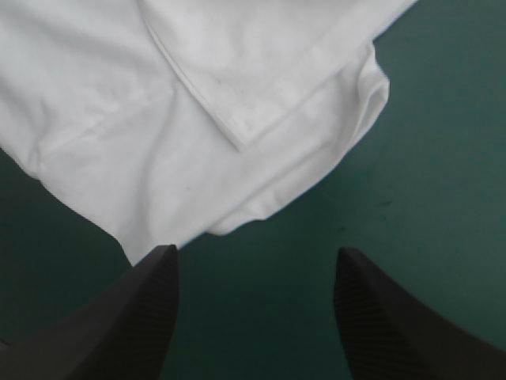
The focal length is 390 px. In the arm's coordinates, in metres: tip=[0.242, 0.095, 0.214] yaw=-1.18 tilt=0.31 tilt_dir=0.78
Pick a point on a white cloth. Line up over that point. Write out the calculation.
White cloth: at (175, 119)
Where the gripper would land: (279, 205)
Error right in the image ~ -0.072 m
Error up in the image ~ 0.056 m
Image right, in the arm's axes = (cos(yaw), sin(yaw)) = (cos(-1.18), sin(-1.18)) = (0.381, -0.925)
Image up, in the arm's axes = (-sin(yaw), cos(yaw)) = (0.925, 0.381)
Move = error right * image right + error up * image up = -0.072 * (0.381, -0.925) + 0.056 * (0.925, 0.381) = (0.024, 0.088) m
New position = tip + move = (0.242, 0.095) + (0.024, 0.088) = (0.266, 0.183) m
Length of the move = sqrt(0.024**2 + 0.088**2) = 0.091 m
Lined up already (within 0.02 m)? 0.091 >= 0.02, so no
